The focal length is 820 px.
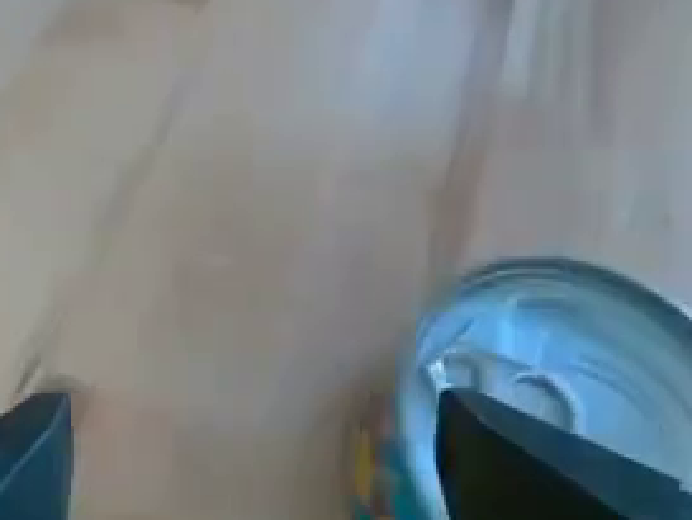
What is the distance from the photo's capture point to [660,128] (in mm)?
287

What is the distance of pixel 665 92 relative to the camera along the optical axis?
0.298 metres

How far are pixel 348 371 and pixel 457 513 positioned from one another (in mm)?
97

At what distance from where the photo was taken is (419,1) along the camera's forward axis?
28.3 cm

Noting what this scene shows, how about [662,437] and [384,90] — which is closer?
[662,437]

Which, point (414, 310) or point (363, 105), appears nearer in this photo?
point (414, 310)

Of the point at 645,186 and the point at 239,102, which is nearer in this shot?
the point at 239,102

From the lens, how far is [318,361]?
0.643 ft

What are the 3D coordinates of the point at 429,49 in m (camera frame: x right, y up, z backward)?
(0.025, 0.066, -0.272)

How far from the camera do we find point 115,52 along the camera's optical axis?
226mm

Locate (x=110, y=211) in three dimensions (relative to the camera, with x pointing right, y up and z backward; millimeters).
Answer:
(-58, 12, -198)

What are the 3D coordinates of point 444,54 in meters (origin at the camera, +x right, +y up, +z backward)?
(0.029, 0.065, -0.272)

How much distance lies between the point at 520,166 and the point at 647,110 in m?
0.061

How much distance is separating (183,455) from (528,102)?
0.534 feet

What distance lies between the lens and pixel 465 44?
279mm

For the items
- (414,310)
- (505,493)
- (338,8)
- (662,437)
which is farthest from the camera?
(338,8)

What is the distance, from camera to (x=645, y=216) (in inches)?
10.30

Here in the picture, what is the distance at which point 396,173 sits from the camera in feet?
0.778

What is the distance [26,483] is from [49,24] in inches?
7.06

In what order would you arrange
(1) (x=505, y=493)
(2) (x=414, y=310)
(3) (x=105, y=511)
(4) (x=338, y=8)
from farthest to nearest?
(4) (x=338, y=8), (2) (x=414, y=310), (3) (x=105, y=511), (1) (x=505, y=493)

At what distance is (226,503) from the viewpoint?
0.170 metres

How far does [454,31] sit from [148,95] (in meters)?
0.110
